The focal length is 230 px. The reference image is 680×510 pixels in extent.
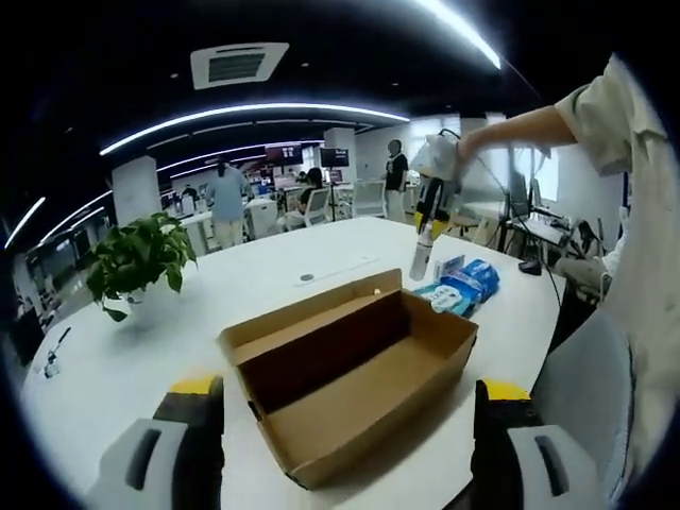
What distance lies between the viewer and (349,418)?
0.837ft

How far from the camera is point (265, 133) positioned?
4760mm

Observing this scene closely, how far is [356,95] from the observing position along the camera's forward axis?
131.45 inches

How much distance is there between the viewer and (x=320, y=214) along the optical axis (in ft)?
9.52

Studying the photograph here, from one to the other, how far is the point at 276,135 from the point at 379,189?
433.8 centimetres

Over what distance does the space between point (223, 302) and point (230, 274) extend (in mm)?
189

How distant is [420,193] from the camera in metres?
0.41

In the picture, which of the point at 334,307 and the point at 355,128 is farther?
the point at 355,128

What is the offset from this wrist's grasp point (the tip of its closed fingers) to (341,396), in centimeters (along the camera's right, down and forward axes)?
(-1.0, 12.0, 16.3)

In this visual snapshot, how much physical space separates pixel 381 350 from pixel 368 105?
16.815ft

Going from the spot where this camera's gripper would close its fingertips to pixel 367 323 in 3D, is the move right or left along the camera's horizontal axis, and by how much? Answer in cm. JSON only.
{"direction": "right", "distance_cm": 2.9}

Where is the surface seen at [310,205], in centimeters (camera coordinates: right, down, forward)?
(-48.4, -87.3, 261.2)

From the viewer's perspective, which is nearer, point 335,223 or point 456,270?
point 456,270

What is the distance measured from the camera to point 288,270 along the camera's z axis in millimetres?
700

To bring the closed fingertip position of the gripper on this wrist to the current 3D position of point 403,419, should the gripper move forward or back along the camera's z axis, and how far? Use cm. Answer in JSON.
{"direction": "forward", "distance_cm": 9.0}

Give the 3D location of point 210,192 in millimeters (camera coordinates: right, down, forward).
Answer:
(-1675, -1012, 2172)

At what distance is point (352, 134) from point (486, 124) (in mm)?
3769

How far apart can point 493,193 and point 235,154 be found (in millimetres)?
6455

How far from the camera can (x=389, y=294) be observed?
0.36 meters

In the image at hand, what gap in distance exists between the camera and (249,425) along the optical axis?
0.24m

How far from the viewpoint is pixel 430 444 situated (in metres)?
0.21

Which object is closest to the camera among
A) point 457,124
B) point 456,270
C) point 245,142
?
point 456,270

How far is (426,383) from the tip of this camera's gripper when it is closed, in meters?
0.13

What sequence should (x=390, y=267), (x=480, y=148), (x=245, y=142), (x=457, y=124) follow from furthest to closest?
(x=245, y=142), (x=457, y=124), (x=390, y=267), (x=480, y=148)

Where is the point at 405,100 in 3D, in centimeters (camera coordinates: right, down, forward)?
(114.4, -368.3, 348.8)

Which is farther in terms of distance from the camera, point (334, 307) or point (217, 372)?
point (334, 307)

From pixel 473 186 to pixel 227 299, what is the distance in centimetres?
472.3
